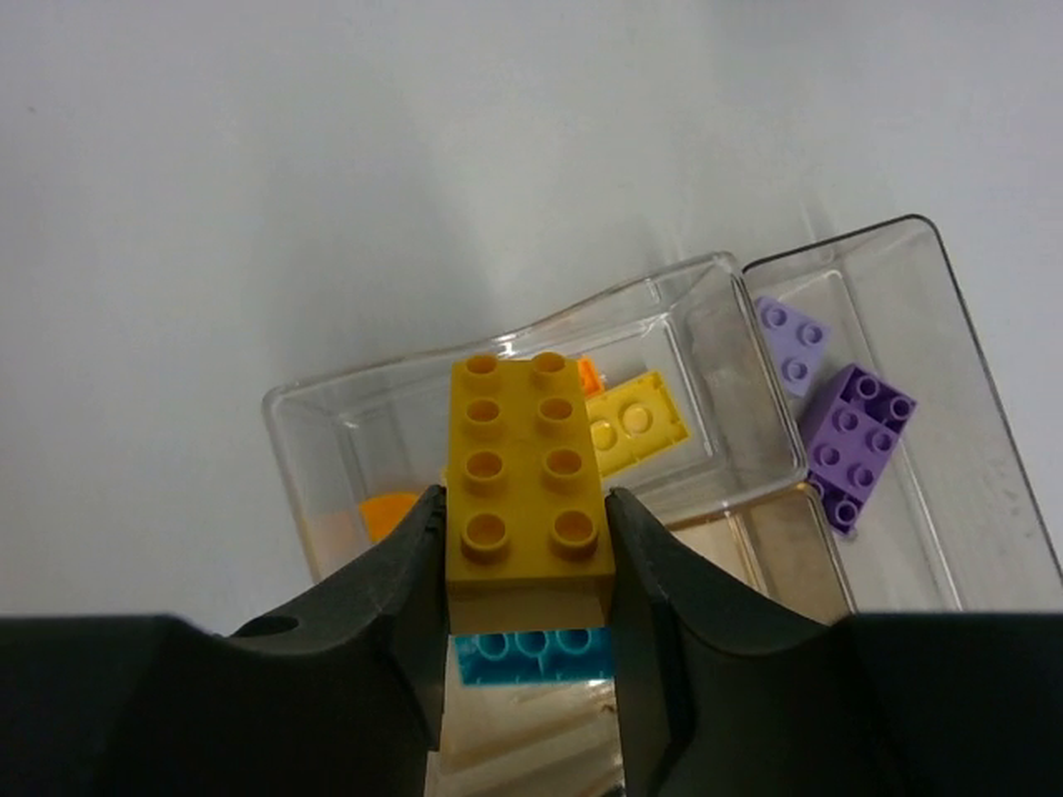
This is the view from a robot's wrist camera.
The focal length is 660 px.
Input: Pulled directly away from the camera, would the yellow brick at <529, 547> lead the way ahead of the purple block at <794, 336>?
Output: no
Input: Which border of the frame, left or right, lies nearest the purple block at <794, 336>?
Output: right
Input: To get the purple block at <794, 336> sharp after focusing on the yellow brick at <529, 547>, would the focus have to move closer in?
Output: no
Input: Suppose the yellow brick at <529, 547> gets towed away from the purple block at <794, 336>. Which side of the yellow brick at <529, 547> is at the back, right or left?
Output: right
